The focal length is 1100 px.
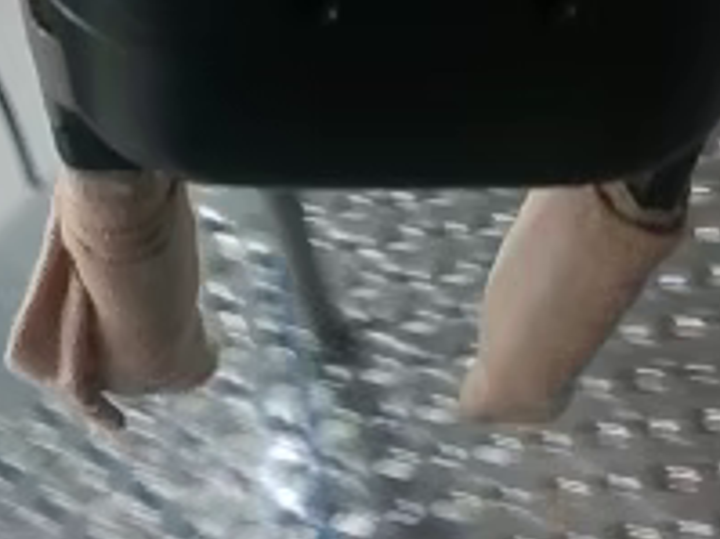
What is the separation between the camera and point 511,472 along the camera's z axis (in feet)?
0.98

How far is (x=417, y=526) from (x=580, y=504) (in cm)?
4.3

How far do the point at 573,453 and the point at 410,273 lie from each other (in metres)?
0.07

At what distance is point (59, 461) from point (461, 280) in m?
0.13

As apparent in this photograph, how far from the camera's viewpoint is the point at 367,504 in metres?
0.30

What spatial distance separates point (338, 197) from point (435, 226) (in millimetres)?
33

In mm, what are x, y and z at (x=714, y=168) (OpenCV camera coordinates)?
(106, -30, 340)

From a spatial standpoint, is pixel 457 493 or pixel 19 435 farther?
pixel 19 435

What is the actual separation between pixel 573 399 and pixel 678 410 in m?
0.03

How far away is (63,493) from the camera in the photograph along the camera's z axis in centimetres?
30.9

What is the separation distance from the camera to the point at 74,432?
318 millimetres

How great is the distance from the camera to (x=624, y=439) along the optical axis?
302mm

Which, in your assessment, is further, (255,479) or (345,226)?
(345,226)

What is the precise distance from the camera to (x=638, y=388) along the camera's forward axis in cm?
30.9

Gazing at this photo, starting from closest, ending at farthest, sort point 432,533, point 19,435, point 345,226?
point 432,533, point 19,435, point 345,226

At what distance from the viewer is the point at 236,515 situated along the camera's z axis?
30.1 centimetres

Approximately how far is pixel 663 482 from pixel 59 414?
17.2 cm

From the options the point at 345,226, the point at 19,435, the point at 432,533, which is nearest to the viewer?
the point at 432,533

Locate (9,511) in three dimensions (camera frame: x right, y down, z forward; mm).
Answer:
(-101, 70, 308)

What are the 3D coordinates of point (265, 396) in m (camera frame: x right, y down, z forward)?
(-0.027, 0.037, 0.318)

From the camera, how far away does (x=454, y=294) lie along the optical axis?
1.075 ft

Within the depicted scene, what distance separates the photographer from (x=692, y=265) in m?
0.33
